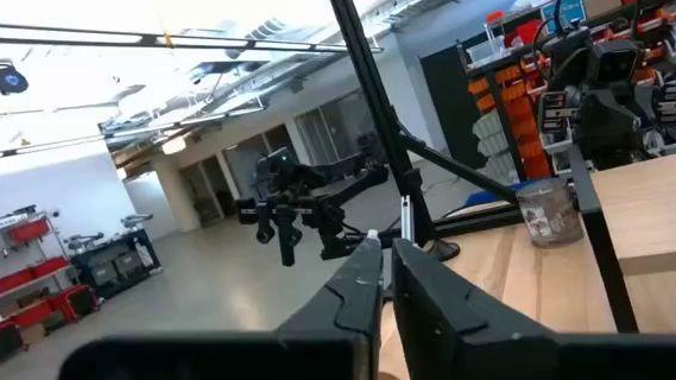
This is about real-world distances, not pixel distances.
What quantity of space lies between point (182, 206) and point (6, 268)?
1951 mm

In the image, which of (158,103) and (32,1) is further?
(158,103)

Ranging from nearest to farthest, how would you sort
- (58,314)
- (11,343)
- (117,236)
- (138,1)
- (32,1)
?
(32,1), (138,1), (11,343), (58,314), (117,236)

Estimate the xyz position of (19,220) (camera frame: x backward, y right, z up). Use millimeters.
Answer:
(-4375, -3576, -341)

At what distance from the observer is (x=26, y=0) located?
2.93m

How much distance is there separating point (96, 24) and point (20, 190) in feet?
7.71

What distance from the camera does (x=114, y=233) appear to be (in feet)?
16.39

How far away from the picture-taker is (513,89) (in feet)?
8.33

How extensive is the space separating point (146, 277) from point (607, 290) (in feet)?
19.37

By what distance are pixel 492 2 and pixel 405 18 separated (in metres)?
1.07

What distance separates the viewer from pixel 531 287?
498 millimetres

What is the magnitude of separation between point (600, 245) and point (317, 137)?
5.18m

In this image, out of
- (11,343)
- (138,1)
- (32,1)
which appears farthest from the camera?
(11,343)

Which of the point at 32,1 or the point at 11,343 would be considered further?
the point at 11,343

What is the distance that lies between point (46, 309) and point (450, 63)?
538.4cm

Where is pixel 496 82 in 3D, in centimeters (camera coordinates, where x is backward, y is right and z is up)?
(-265.1, 110.0, 74.7)

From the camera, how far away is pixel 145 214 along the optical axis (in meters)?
5.24

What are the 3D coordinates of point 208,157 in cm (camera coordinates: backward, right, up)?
(-535.0, -177.9, 44.9)

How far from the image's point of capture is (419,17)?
196.14 inches

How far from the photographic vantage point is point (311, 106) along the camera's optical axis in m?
5.31

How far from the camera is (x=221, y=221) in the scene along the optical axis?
5.39 metres

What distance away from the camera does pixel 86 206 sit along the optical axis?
4831 mm
